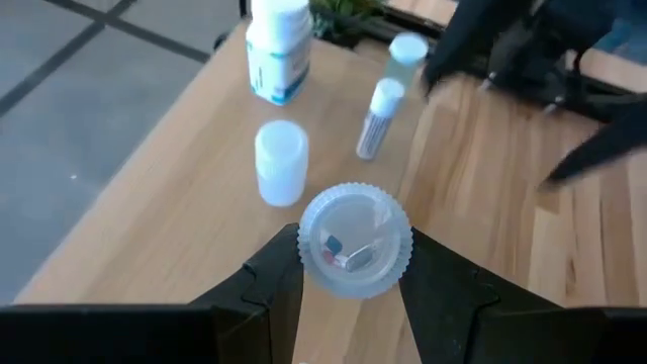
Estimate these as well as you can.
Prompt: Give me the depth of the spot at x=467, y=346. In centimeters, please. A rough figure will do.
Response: approximately 7 cm

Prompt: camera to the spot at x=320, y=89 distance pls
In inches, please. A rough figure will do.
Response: approximately 12 in

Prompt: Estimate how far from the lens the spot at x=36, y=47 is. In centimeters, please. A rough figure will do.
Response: approximately 150 cm

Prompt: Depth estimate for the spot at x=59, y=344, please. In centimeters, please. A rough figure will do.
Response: approximately 3 cm

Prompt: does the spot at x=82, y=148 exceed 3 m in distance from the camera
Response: no

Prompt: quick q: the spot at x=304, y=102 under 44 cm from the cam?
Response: yes

